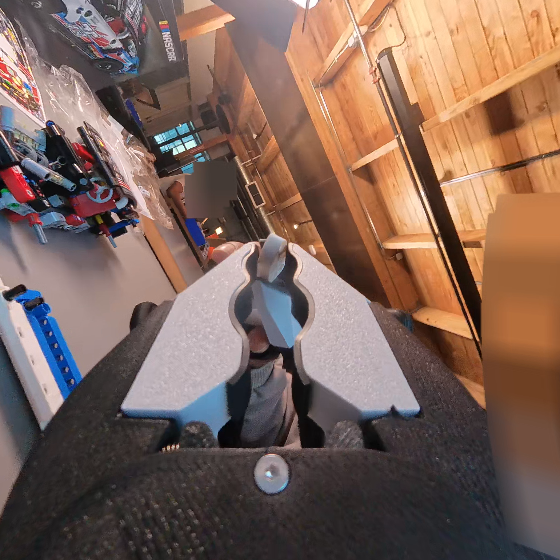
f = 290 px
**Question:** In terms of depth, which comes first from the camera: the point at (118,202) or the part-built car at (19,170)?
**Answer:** the part-built car at (19,170)

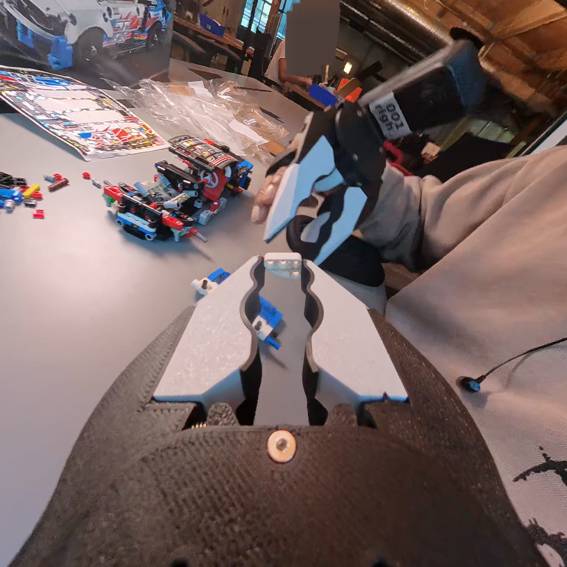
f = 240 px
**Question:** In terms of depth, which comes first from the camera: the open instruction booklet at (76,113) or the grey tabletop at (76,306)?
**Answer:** the grey tabletop

